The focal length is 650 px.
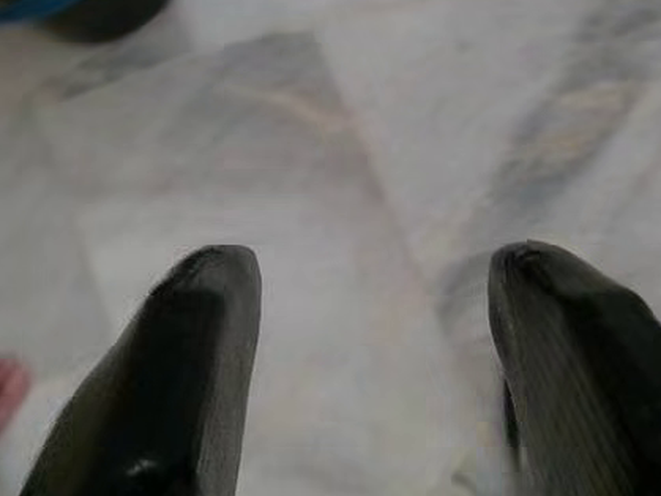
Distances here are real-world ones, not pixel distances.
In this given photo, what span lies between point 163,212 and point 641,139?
0.501 m

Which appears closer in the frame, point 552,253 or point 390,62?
point 552,253

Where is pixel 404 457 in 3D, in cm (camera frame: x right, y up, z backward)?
(7.0, -19.6, -61.3)

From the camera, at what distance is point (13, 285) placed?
2.555 ft

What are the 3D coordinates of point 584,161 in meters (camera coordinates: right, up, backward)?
(0.241, 0.082, -0.606)

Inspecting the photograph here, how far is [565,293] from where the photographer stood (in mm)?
75

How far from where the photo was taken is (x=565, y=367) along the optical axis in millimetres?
71

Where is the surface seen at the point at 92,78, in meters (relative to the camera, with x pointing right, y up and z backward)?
(-0.296, 0.211, -0.785)

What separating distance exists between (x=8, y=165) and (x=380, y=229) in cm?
49.1

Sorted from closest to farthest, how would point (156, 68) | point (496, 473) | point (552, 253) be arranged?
point (552, 253)
point (496, 473)
point (156, 68)

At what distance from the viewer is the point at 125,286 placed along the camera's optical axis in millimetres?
725

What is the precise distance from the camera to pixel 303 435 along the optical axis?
2.092 feet

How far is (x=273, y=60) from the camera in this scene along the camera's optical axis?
2.280 feet

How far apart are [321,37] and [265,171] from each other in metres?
0.157

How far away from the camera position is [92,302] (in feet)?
2.422

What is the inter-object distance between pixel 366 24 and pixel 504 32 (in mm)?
142

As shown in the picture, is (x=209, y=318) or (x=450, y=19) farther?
(x=450, y=19)

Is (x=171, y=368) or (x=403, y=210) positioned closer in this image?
(x=171, y=368)

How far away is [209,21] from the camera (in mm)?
733

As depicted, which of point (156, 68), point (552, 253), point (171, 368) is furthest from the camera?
point (156, 68)

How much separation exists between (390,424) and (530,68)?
14.70 inches

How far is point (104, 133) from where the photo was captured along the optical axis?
0.770 m

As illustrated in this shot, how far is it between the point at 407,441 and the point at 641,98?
395 mm
